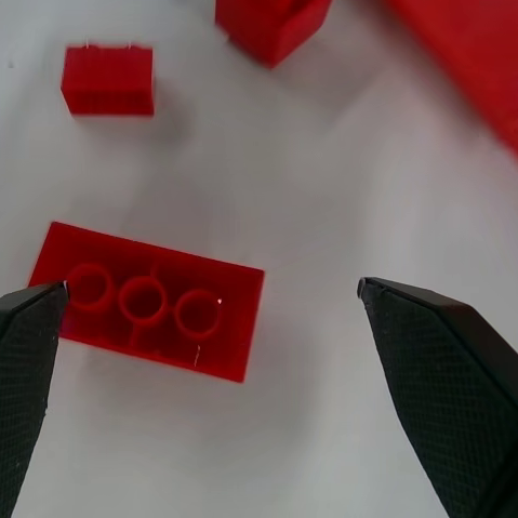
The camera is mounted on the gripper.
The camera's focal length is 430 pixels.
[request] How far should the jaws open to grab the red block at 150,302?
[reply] 3.0 centimetres
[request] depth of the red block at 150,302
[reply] 11.6 centimetres
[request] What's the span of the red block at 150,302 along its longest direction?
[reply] 6.2 centimetres
